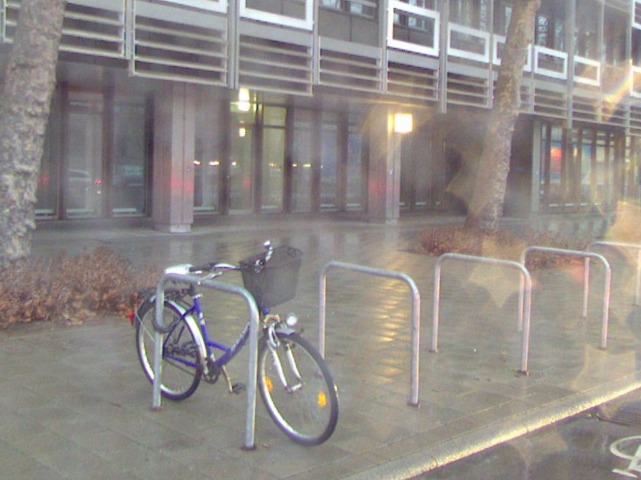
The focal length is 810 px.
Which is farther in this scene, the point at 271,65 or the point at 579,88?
the point at 579,88

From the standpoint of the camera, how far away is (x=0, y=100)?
8.11 meters

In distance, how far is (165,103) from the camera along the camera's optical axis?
1675 centimetres

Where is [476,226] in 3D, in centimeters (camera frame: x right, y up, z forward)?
(274, 24, 1488)

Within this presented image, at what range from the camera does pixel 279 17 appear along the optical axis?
16605 millimetres

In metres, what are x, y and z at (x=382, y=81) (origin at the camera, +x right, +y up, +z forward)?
(1.44, 3.66, 19.42)

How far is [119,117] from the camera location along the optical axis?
2276 centimetres

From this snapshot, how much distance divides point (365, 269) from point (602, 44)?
20.2 metres

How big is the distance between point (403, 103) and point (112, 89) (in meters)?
8.26

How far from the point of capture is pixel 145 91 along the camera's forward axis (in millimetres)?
19686

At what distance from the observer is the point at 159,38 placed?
51.0ft

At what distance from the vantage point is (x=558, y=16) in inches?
1120

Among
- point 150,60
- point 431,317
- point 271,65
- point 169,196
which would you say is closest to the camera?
point 431,317

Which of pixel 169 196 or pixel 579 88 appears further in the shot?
pixel 579 88

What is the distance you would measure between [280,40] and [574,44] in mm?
12511

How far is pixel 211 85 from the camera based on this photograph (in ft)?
60.9

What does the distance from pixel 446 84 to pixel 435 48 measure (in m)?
0.94

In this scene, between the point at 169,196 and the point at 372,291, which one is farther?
the point at 169,196

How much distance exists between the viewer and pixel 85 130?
1881cm

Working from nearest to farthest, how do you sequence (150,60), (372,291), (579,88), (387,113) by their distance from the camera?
(372,291), (150,60), (387,113), (579,88)

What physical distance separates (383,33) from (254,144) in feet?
16.1

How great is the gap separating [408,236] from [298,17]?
17.0 feet

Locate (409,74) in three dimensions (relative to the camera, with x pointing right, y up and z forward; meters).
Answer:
(2.35, 4.30, 21.98)
